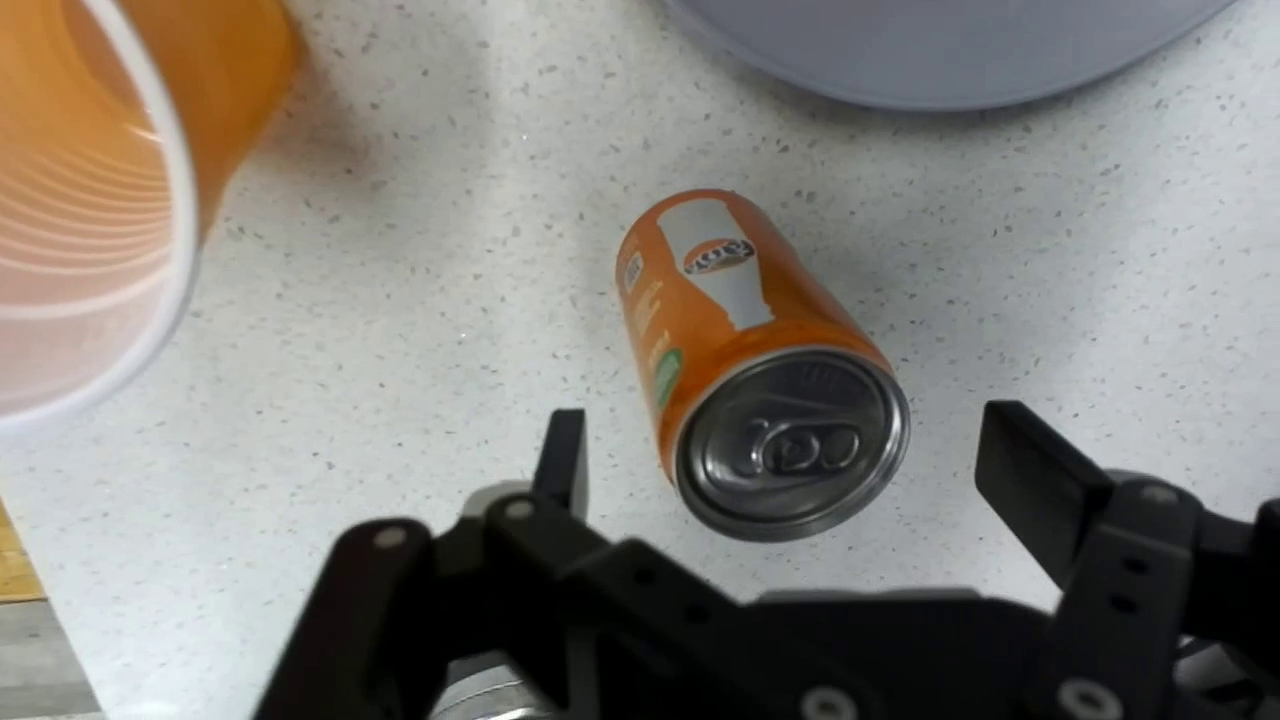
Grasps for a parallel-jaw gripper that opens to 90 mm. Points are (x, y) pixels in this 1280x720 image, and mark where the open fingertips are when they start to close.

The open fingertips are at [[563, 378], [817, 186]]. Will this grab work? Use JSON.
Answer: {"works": false, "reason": "slips"}

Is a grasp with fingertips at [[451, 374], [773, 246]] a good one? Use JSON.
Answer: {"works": false, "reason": "slips"}

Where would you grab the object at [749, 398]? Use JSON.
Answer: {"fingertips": [[620, 446], [893, 308]]}

